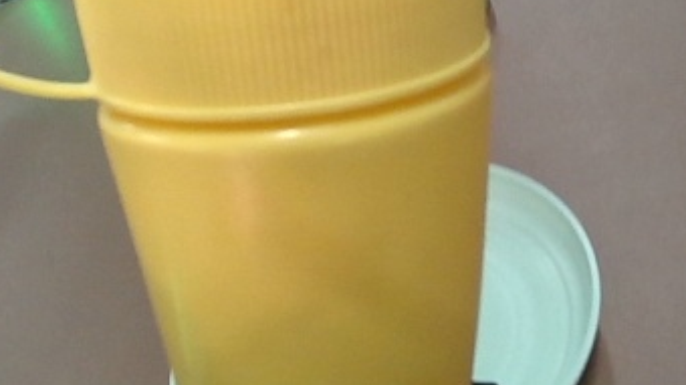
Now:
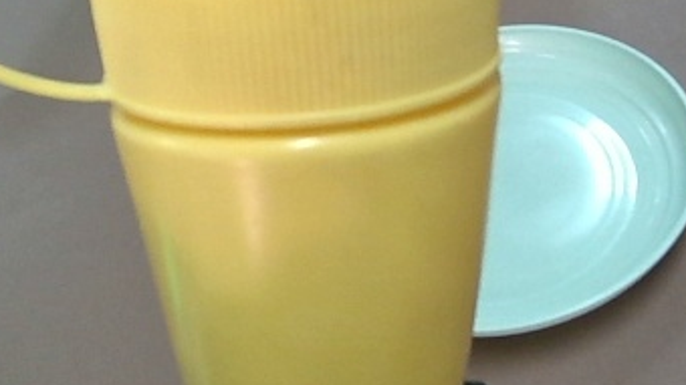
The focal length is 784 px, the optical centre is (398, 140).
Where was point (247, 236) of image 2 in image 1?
moved
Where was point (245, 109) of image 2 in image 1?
moved
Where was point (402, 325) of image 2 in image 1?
moved
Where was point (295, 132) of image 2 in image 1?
moved
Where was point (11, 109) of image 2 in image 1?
out of view
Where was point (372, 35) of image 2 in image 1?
moved
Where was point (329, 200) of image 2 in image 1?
moved
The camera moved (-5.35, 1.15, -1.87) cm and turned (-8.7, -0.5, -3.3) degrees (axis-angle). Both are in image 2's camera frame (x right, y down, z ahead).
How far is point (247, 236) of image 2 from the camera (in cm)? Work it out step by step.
Same point in image 1: it moved, so can't triangulate
Depth ≈ 8.8 cm
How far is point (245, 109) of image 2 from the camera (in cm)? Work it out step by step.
Same point in image 1: it moved, so can't triangulate
Depth ≈ 8.2 cm
